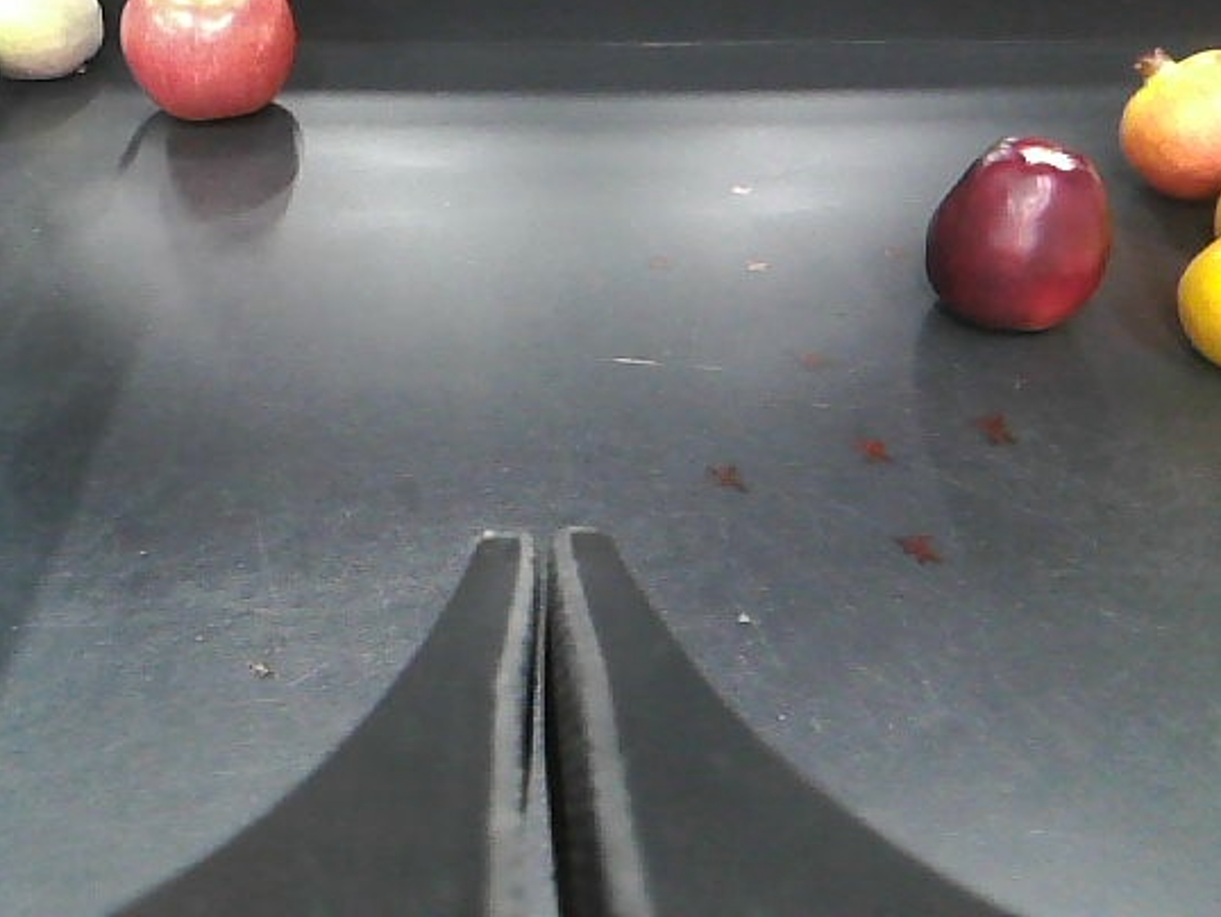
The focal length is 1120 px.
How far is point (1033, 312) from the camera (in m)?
0.51
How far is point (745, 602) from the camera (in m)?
0.41
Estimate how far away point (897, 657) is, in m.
0.39
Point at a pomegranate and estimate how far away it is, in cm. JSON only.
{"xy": [1199, 125], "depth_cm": 58.8}
